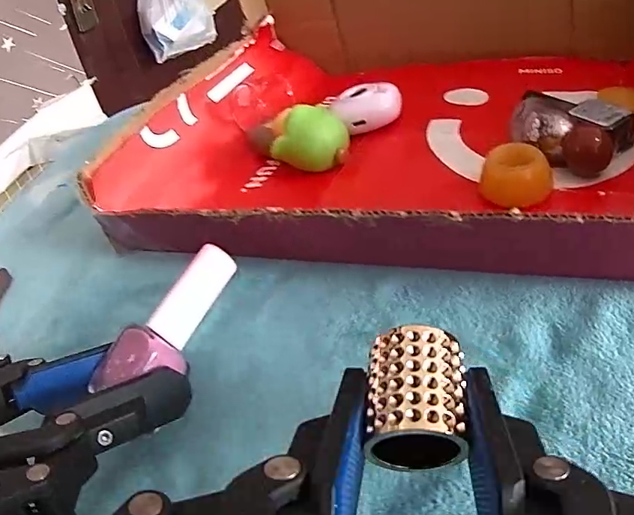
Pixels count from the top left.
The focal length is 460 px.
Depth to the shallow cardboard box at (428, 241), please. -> ~0.172 metres.
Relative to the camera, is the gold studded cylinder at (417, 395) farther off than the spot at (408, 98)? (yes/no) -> No.
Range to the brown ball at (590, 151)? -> ~0.190 metres.
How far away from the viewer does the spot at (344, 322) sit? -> ~0.188 metres.
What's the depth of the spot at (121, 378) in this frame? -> ~0.152 metres.
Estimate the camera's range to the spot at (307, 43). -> ~0.415 metres.
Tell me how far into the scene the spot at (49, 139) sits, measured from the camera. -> ~0.748 metres.
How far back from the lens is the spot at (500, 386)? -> ~0.142 metres.
